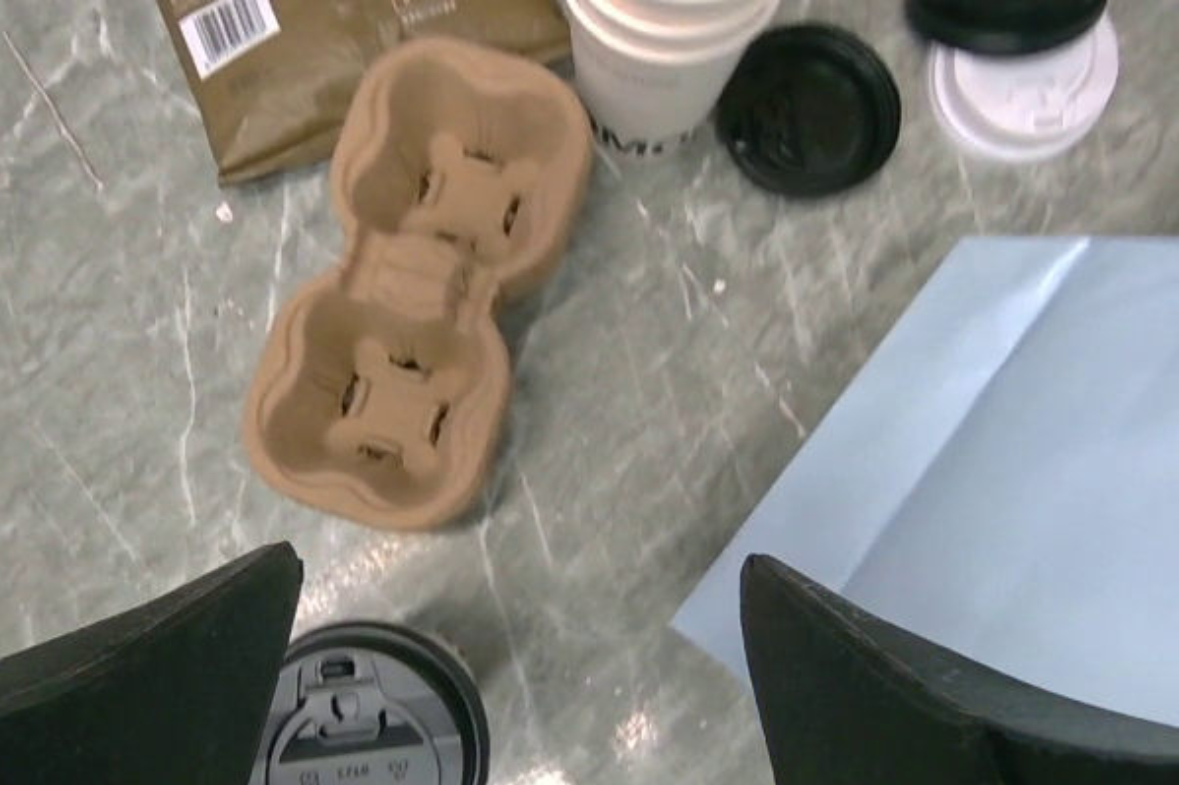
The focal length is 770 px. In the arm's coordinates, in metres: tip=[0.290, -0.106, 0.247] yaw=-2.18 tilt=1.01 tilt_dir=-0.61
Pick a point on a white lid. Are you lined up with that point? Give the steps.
White lid: at (1014, 109)
Where the gripper would land if it went straight down: (537, 575)
Error right in the picture ≈ 0.233 m
Error up in the picture ≈ 0.229 m
Picture right, in the arm's axes = (cos(yaw), sin(yaw)) = (cos(-2.18), sin(-2.18)) = (-0.572, -0.820)
Picture up, in the arm's axes = (-sin(yaw), cos(yaw)) = (0.820, -0.572)
Move = error right × picture right + error up × picture up = 0.233 × (-0.572, -0.820) + 0.229 × (0.820, -0.572) = (0.055, -0.322) m
Goal = tip + move = (0.290, -0.106) + (0.055, -0.322) = (0.345, -0.428) m
Distance to move = √(0.055² + (-0.322)²) = 0.327 m
Lined up (within 0.02 m)? 0.327 ≥ 0.02, so no
